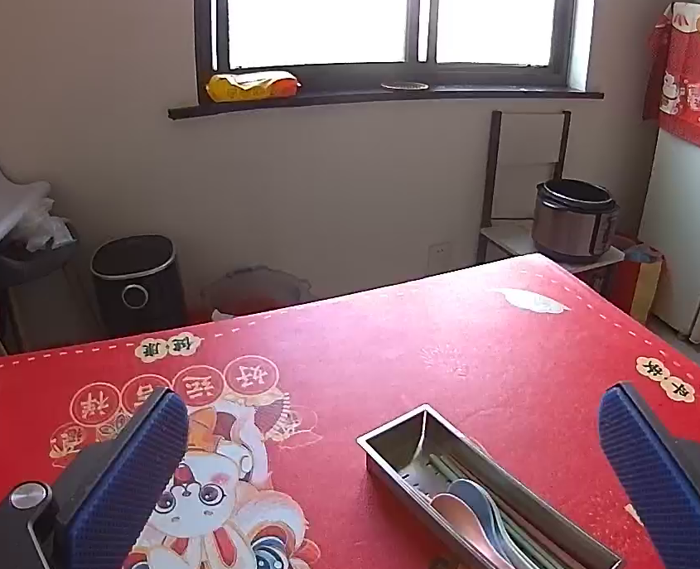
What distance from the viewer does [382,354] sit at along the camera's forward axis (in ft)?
2.313

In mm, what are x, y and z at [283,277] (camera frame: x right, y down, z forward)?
(-201, -21, 1544)

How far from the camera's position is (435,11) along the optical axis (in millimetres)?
1467

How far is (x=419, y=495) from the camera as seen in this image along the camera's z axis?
452 millimetres

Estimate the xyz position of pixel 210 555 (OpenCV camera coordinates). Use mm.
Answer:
(-138, 262, 431)

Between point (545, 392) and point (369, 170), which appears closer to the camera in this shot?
point (545, 392)

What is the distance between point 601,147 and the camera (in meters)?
1.855

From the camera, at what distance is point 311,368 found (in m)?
0.681

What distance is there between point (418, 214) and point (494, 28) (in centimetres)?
74.0

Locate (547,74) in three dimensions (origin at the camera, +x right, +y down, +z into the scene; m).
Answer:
(0.767, -0.815, 1.764)

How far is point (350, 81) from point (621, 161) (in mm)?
1262

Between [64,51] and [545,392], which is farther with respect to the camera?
[64,51]

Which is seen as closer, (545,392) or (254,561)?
(254,561)

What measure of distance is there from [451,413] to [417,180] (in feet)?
3.709

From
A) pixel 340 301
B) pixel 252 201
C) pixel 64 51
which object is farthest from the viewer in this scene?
pixel 252 201

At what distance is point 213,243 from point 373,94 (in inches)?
24.96

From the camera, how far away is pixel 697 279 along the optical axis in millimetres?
1708

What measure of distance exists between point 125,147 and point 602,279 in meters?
1.603

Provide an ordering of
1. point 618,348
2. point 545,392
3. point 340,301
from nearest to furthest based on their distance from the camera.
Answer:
1. point 545,392
2. point 618,348
3. point 340,301

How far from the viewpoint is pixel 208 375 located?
0.663m

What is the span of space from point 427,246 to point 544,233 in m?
0.411

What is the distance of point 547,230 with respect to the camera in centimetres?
153.0

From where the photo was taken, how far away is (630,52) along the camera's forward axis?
1.696m
